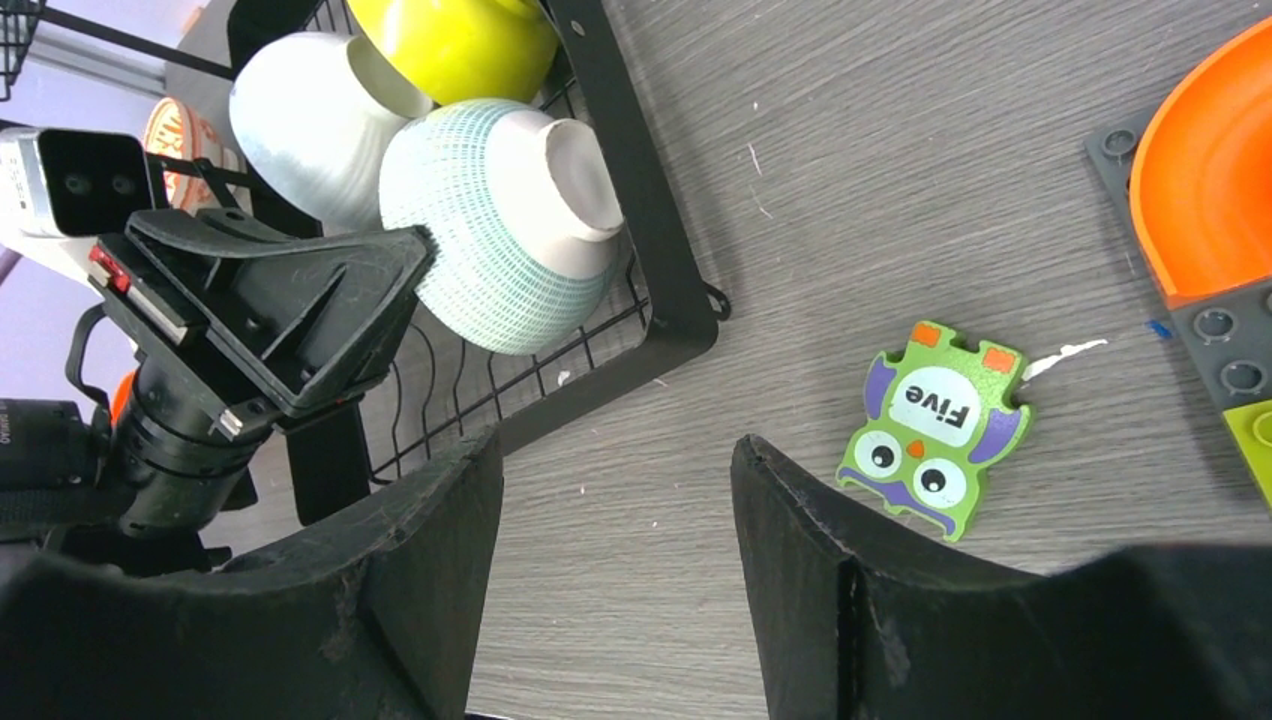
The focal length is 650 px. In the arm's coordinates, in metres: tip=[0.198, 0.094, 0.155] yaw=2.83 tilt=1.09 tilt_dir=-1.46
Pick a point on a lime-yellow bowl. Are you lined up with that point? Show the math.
Lime-yellow bowl: at (470, 48)
Going straight down, the gripper lands at: (845, 431)
Gap right in the picture ≈ -0.137 m
Gap up in the picture ≈ 0.173 m
Picture right, in the arm's axes = (cos(yaw), sin(yaw)) = (cos(2.83), sin(2.83)) = (-0.952, 0.307)
Picture up, in the arm's axes = (-sin(yaw), cos(yaw)) = (-0.307, -0.952)
Move = gap right * picture right + gap up * picture up = -0.137 * (-0.952, 0.307) + 0.173 * (-0.307, -0.952) = (0.077, -0.207) m
Target = tip + move = (0.198, 0.094) + (0.077, -0.207) = (0.275, -0.113) m
Length of the move = sqrt(0.077^2 + (-0.207)^2) = 0.221 m
Lined up (within 0.02 m)? 0.221 >= 0.02, so no
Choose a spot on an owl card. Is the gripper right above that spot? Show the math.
Owl card: at (947, 426)
Going straight down, the gripper lands at: (845, 431)
Gap right in the picture ≈ 0.042 m
Gap up in the picture ≈ 0.003 m
Picture right, in the arm's axes = (cos(yaw), sin(yaw)) = (cos(2.83), sin(2.83)) = (-0.952, 0.307)
Picture up, in the arm's axes = (-sin(yaw), cos(yaw)) = (-0.307, -0.952)
Move = gap right * picture right + gap up * picture up = 0.042 * (-0.952, 0.307) + 0.003 * (-0.307, -0.952) = (-0.041, 0.010) m
Target = tip + move = (0.198, 0.094) + (-0.041, 0.010) = (0.157, 0.104) m
Length of the move = sqrt((-0.041)^2 + 0.010^2) = 0.042 m
Lined up (within 0.02 m)? 0.042 >= 0.02, so no
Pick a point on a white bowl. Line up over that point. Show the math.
White bowl: at (324, 104)
Going straight down, the gripper lands at: (845, 431)
Gap right in the picture ≈ -0.222 m
Gap up in the picture ≈ 0.165 m
Picture right, in the arm's axes = (cos(yaw), sin(yaw)) = (cos(2.83), sin(2.83)) = (-0.952, 0.307)
Picture up, in the arm's axes = (-sin(yaw), cos(yaw)) = (-0.307, -0.952)
Move = gap right * picture right + gap up * picture up = -0.222 * (-0.952, 0.307) + 0.165 * (-0.307, -0.952) = (0.161, -0.225) m
Target = tip + move = (0.198, 0.094) + (0.161, -0.225) = (0.359, -0.131) m
Length of the move = sqrt(0.161^2 + (-0.225)^2) = 0.277 m
Lined up already (within 0.02 m)? 0.277 >= 0.02, so no
